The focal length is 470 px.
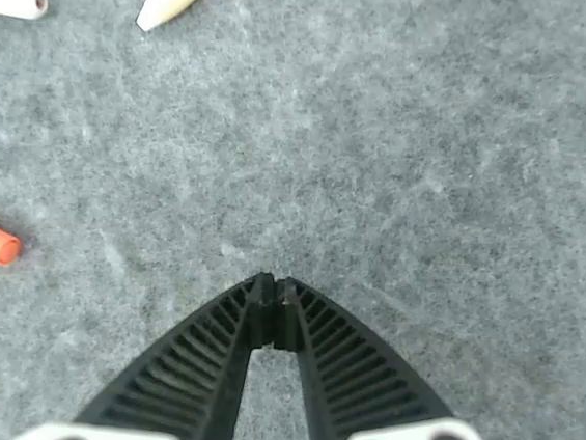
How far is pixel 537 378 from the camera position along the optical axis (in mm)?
126

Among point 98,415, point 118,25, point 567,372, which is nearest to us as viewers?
point 98,415

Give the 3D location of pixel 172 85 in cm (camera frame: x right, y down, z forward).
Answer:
(-3.7, -4.1, 14.5)

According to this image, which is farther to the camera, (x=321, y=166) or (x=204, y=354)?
(x=321, y=166)

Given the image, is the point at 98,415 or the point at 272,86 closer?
the point at 98,415

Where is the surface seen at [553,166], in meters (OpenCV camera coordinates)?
(0.075, -0.015, 0.132)

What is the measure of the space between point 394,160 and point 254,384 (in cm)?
7.5

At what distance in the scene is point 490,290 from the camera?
13.0 centimetres

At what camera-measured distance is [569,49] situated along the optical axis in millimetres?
135

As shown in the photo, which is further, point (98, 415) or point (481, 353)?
point (481, 353)

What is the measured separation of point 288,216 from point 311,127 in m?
0.028

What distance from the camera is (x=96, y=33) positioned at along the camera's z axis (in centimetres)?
14.9

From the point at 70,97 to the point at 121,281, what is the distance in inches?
2.34

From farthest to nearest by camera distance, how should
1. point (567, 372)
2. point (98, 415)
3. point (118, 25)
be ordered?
1. point (118, 25)
2. point (567, 372)
3. point (98, 415)

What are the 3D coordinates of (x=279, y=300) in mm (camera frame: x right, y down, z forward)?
(-3, 21, 121)

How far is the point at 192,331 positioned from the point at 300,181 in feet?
0.177

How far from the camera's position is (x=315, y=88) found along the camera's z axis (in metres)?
0.140

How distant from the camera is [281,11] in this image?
0.472ft

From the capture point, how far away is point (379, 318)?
131mm

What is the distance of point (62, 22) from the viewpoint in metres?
0.150

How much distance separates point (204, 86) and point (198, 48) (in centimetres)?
1.3

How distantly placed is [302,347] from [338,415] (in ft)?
0.084

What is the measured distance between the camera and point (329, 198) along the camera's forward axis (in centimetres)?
13.6
